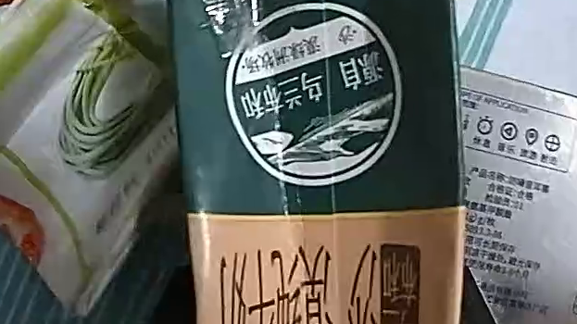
Measure the width of the round printed circle near (314,94) from the image.

3 cm

